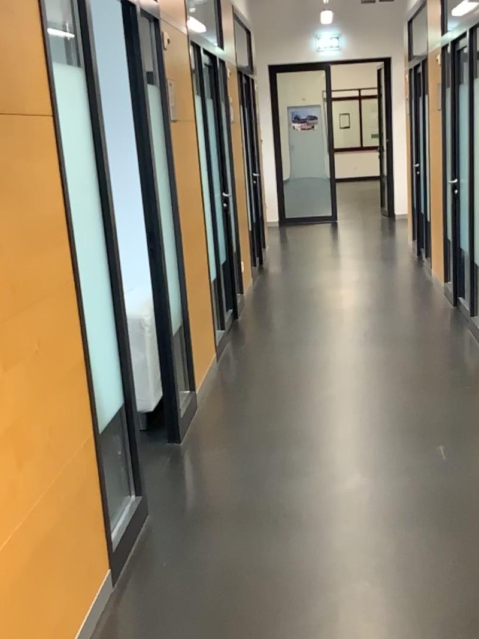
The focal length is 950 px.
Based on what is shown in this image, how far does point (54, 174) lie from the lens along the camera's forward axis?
9.60 ft

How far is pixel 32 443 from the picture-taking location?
257 cm

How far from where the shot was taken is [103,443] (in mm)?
3636

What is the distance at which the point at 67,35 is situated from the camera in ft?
10.5

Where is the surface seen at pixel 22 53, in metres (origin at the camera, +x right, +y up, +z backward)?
(-0.57, 0.70, -2.64)

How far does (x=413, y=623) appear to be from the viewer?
113 inches

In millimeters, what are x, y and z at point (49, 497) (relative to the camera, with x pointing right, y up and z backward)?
(-532, -503, -2696)

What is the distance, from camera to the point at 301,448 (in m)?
4.55

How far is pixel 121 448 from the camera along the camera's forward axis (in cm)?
385

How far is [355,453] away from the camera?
4432 mm

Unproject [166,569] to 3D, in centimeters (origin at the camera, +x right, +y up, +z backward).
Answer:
(-26, -90, -339)

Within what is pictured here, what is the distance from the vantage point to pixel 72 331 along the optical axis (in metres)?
3.07
